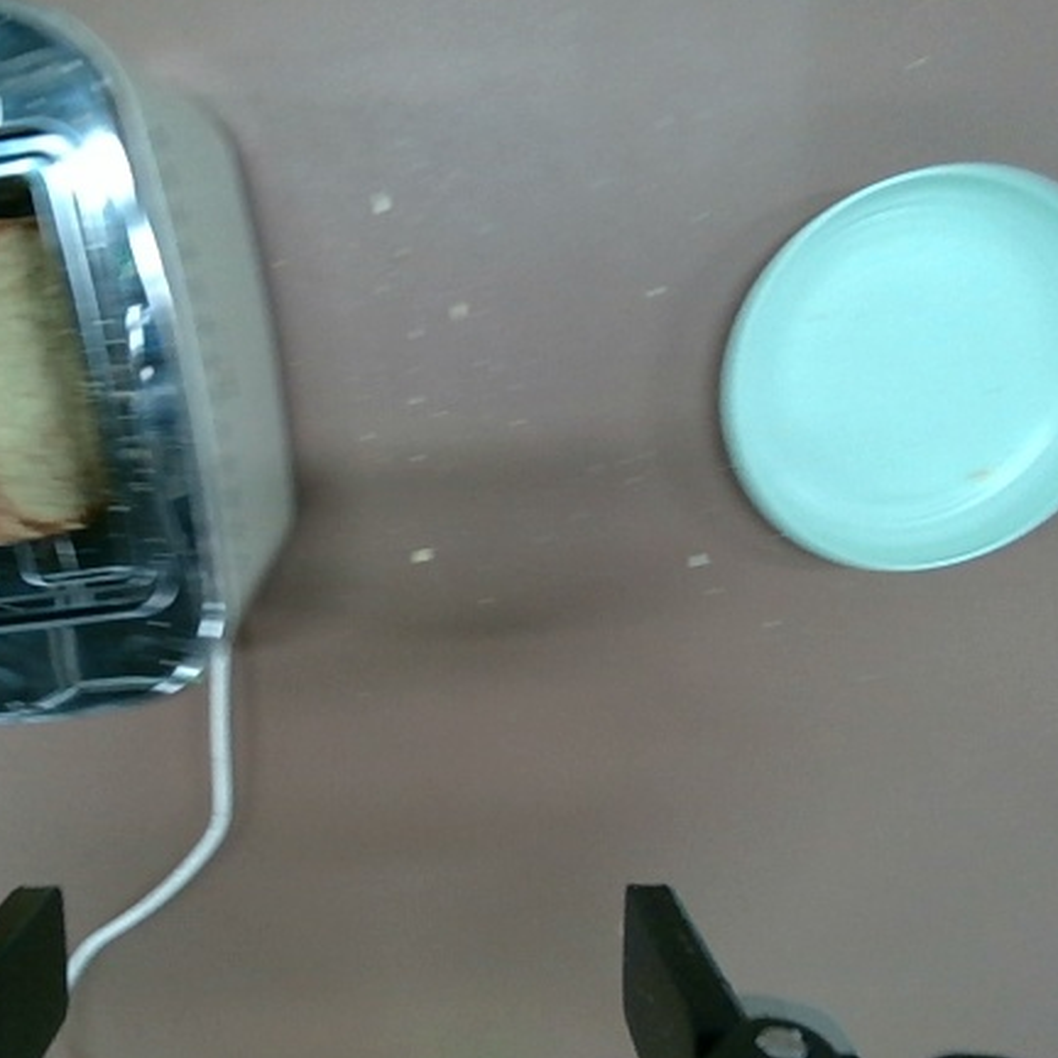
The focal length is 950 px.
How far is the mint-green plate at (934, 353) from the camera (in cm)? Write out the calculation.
Actual size: about 19.6 cm
Opposite edges: (850, 200), (1017, 535)
Size in the image = sqrt((1017 - 850)^2 + (535 - 200)^2) = 374 px
Depth = focal length * actual size / size in the image = 950 * 19.6 / 374 = 49.8 cm
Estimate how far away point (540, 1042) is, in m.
0.62
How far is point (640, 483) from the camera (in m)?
0.51
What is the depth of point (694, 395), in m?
0.49
